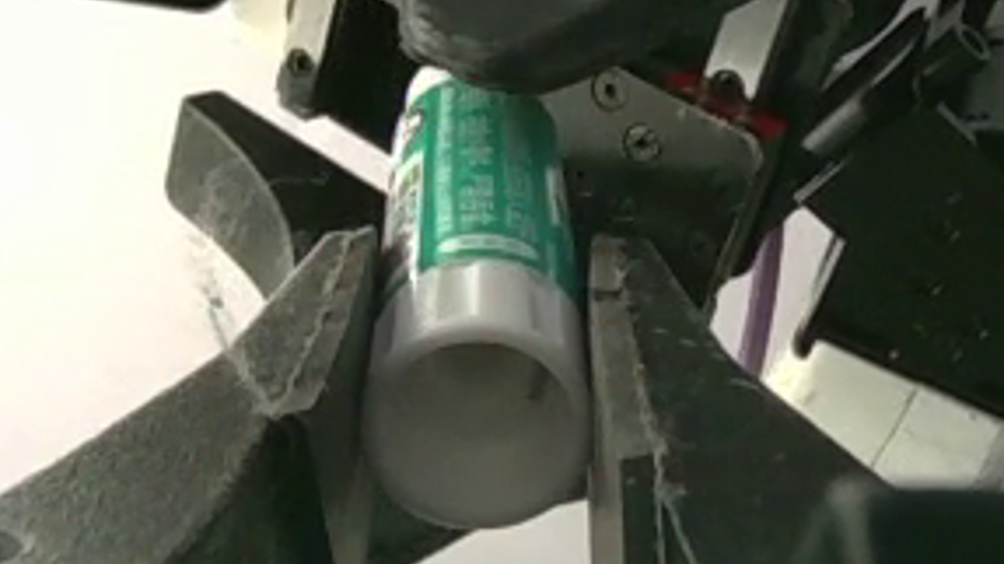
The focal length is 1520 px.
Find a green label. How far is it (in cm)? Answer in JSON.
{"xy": [474, 180], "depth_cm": 14.9}
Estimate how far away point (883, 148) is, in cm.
29.7
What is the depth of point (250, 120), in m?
0.265
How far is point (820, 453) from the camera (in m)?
0.090
